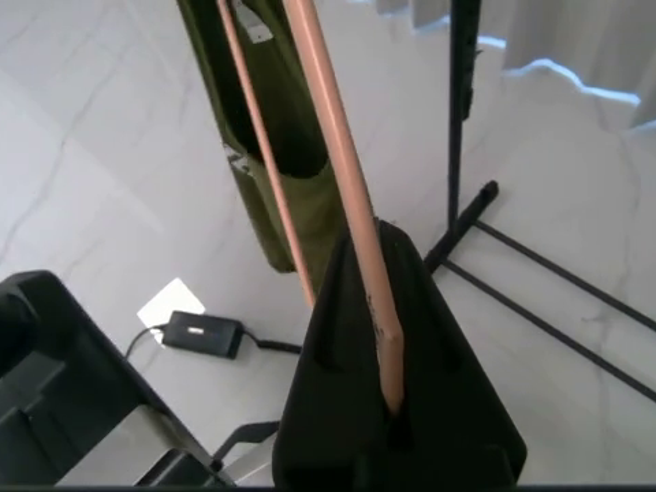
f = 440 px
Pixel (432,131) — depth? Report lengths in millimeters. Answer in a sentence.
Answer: Relative to the camera, pixel (432,131) sits at a depth of 1355 millimeters.
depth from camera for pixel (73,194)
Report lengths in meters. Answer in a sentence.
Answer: Seen from the camera, pixel (73,194) lies at a depth of 1.514 meters.
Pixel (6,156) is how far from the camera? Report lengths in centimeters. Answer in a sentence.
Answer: Looking through the camera, pixel (6,156) is about 167.4 centimeters away.
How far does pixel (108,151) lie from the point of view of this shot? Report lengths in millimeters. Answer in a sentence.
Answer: The estimated depth of pixel (108,151) from the camera is 1586 millimeters.
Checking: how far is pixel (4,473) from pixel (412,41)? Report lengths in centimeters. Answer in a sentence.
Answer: Pixel (412,41) lies at a distance from pixel (4,473) of about 161.2 centimeters.
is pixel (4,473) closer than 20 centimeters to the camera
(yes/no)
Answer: no
